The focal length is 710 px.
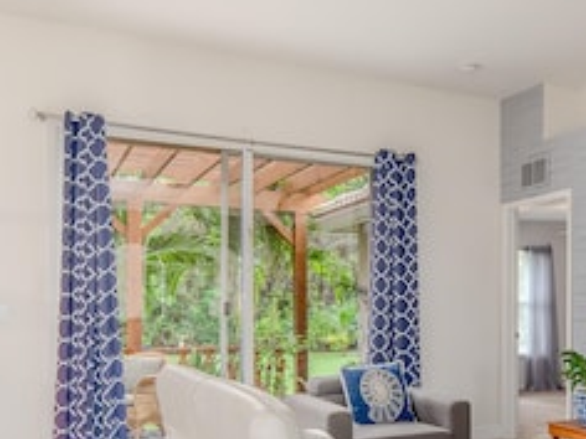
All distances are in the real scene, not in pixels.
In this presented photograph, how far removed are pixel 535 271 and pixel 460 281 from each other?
3.92m

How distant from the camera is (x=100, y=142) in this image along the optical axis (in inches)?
197

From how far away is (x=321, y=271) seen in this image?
581 centimetres

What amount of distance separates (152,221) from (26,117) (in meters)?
1.01

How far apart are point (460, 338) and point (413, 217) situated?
1.15 metres

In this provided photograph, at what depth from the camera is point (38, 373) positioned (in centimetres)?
486

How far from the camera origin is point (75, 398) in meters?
4.71

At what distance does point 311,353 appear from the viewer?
18.8 feet

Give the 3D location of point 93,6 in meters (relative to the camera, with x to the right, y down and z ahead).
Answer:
(-1.17, -1.27, 4.84)

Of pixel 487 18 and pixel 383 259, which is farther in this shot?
pixel 383 259

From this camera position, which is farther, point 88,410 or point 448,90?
point 448,90

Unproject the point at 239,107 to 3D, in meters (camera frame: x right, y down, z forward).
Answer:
(-0.35, -0.79, 5.52)

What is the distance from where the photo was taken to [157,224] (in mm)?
5379

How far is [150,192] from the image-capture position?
542 cm

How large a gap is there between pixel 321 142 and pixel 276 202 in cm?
59

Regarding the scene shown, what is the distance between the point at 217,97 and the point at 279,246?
46.5 inches

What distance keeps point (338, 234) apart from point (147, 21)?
2090mm

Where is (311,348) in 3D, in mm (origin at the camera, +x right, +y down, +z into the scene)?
(167, 1065, 5727)

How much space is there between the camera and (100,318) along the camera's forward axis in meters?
4.87

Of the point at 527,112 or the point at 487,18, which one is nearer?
the point at 487,18

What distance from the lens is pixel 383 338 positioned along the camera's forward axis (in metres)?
5.57
